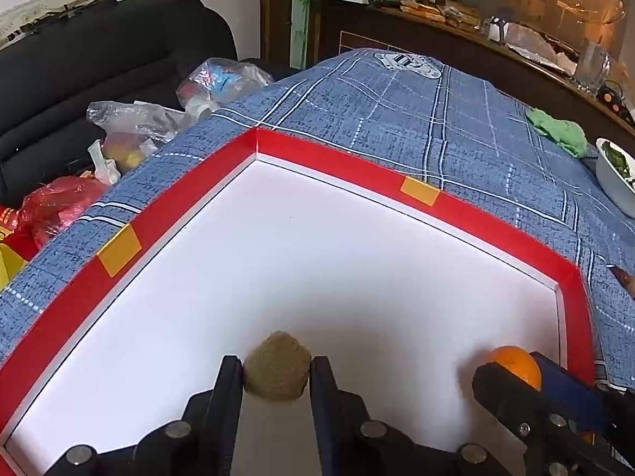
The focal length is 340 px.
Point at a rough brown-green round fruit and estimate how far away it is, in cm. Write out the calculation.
Location: (278, 366)
Edges: (263, 398), (292, 336)
Size in pixels = √((292 - 263)² + (398 - 336)²) = 68 px
Actual size ≈ 2.4 cm
Distance = focal length × actual size / size in pixels = 340 × 2.4 / 68 = 12.0 cm
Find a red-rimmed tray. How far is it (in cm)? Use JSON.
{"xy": [192, 216], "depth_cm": 19.4}
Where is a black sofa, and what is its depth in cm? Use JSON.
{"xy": [7, 118], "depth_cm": 56.7}
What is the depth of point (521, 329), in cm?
15.6
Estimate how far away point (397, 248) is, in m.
0.188
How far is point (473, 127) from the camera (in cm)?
32.9
